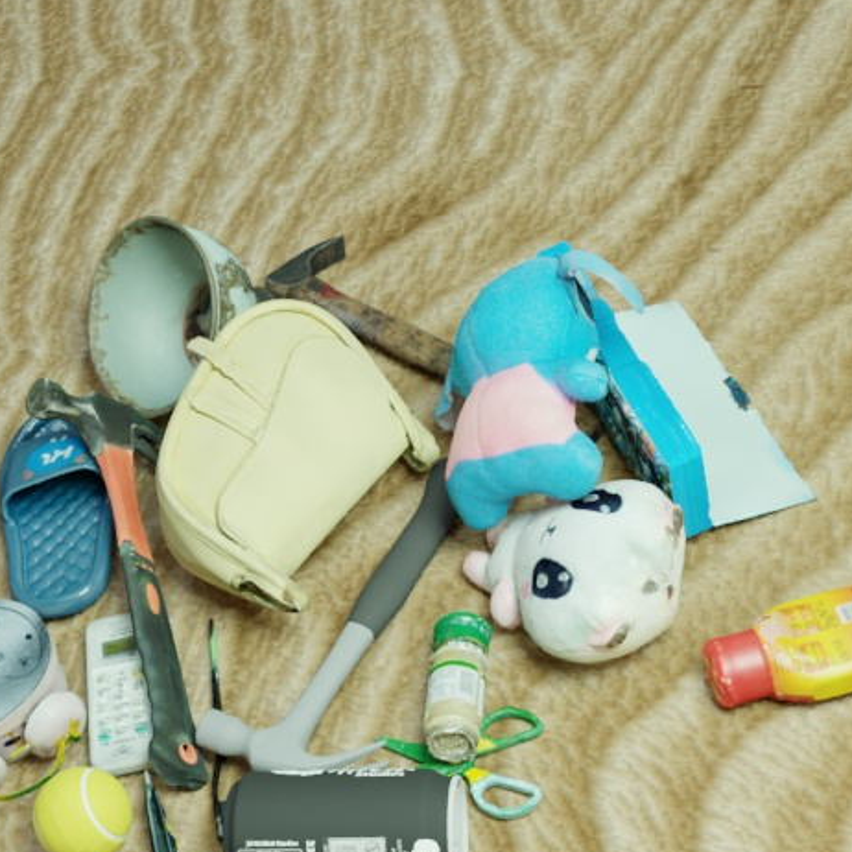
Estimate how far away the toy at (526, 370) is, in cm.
119.2
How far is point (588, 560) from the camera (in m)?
1.123
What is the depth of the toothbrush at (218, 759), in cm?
118.4
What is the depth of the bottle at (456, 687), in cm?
114.4
